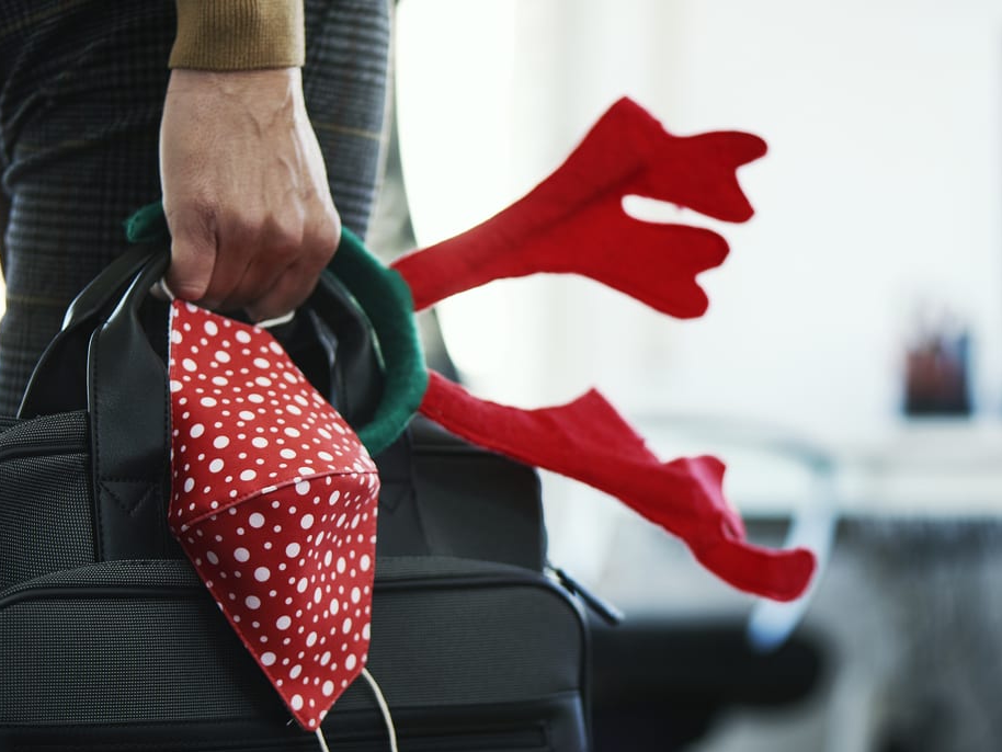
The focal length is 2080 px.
1. Estimate how far from the lens the red reindeer antlers at (639, 273) is. Give it in cm. Round it.
103 centimetres
2. The spot at (772, 578) — depth in cm? Round it.
102 centimetres
3. What depth would a depth sensor at the camera report for the spot at (185, 460) in cm? Round it.
86 centimetres
4. How far does the camera sit from the spot at (120, 625) in cm? Round it.
84 centimetres
5. From the camera, how far is the spot at (179, 653) in cm? Round it.
85 centimetres
